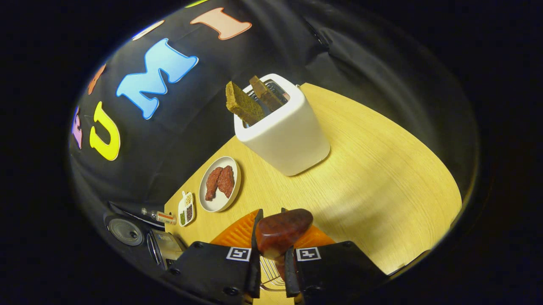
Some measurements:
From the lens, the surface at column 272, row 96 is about 6.7 inches away.
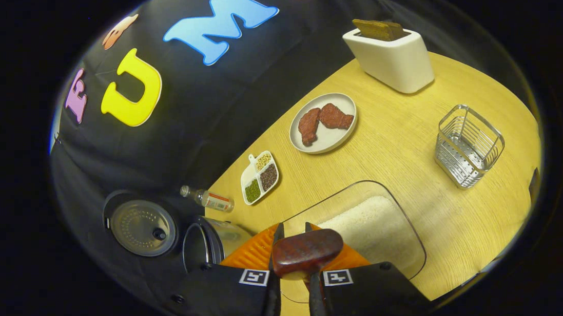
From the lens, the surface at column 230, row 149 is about 26.9 inches away.
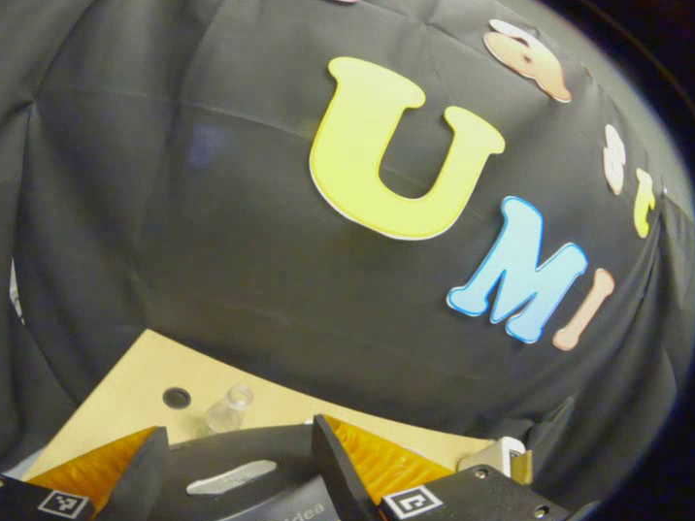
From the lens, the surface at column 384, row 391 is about 30.3 inches away.
